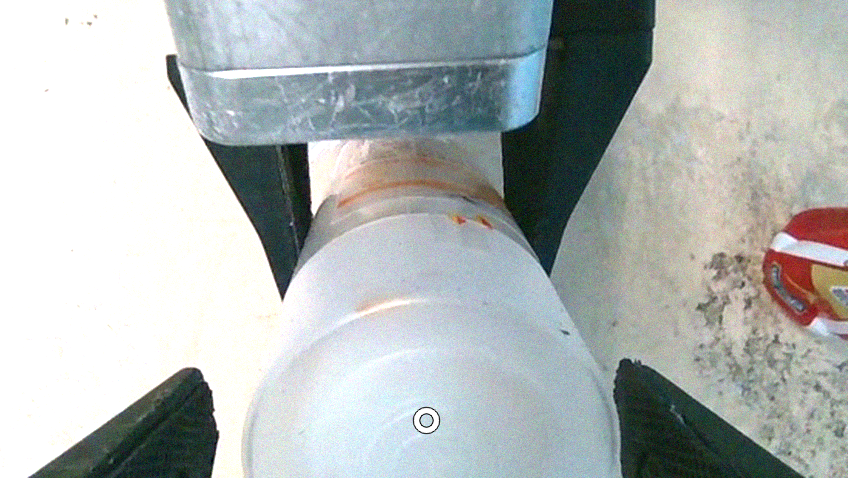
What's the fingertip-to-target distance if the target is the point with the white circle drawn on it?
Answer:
18 millimeters
